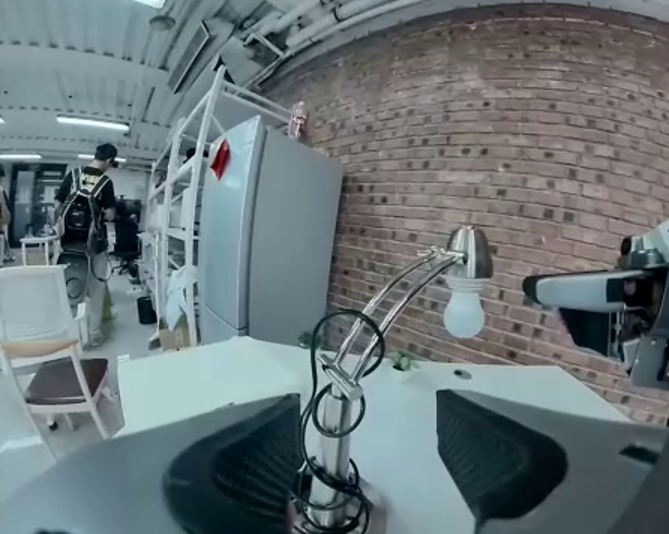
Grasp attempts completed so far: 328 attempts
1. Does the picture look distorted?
Yes, the wide-angle lens makes straight lines look curved.
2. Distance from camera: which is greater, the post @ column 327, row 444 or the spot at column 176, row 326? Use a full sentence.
In this photo, of the post @ column 327, row 444 and the spot at column 176, row 326, the more distant one is the spot at column 176, row 326.
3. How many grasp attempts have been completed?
328 attempts
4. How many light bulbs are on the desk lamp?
One bulb
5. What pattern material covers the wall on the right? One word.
Brick
